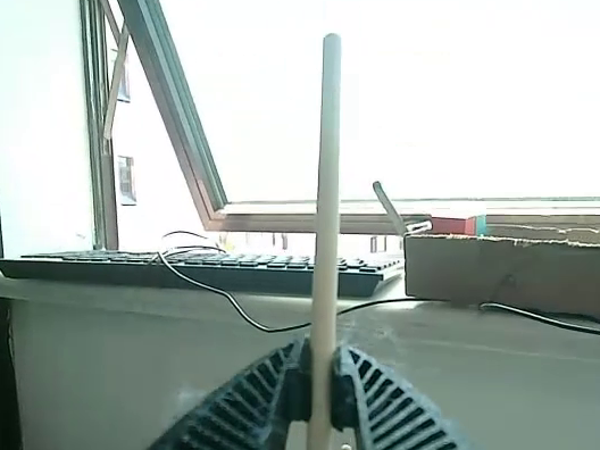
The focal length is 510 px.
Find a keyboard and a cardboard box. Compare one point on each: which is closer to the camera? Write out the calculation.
Keyboard: at (194, 267), depth ≈ 48.4 cm
Cardboard box: at (540, 274), depth ≈ 36.3 cm
Depths: 36.3 < 48.4
Answer: cardboard box
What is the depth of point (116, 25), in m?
0.718
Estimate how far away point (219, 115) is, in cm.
86.4
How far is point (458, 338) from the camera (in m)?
0.395
